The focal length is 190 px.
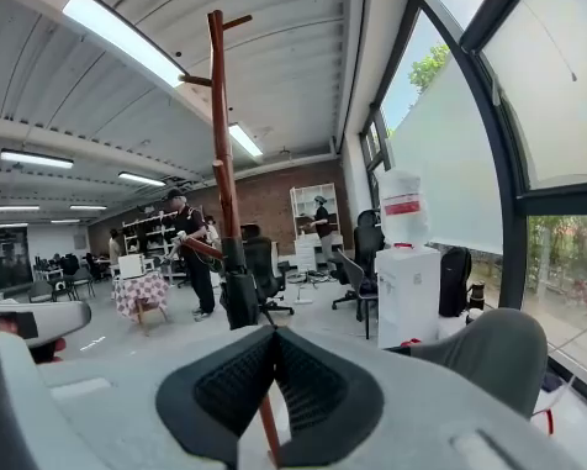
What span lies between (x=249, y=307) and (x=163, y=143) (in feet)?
12.238

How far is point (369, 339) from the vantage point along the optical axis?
4.914 feet

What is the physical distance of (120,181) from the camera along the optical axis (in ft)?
11.733

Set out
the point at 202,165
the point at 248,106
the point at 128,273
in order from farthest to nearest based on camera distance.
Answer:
1. the point at 202,165
2. the point at 248,106
3. the point at 128,273

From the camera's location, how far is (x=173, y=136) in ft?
8.442

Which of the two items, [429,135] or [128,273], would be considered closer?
[429,135]

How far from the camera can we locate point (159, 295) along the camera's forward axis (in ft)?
6.227

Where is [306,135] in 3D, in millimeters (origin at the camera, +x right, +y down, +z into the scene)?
(281, -2009, 3502)

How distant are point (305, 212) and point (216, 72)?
3924mm

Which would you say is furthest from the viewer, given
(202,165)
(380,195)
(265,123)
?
(202,165)

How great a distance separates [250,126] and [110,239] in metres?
5.000

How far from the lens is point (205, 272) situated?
2351 millimetres

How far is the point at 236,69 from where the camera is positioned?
160.1 cm

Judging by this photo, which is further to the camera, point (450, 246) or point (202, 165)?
point (202, 165)

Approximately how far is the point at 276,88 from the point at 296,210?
2583 mm

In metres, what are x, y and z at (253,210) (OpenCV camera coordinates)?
(-0.982, -0.610, 4.487)

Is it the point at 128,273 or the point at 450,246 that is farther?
the point at 128,273

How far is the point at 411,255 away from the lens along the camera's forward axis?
932mm

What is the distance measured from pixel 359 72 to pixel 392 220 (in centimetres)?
172.7

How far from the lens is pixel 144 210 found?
451.5cm

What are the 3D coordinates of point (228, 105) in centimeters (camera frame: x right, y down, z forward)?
(-87.5, -181.6, 220.2)

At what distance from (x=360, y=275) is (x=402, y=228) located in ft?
1.950

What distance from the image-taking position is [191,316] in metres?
2.280
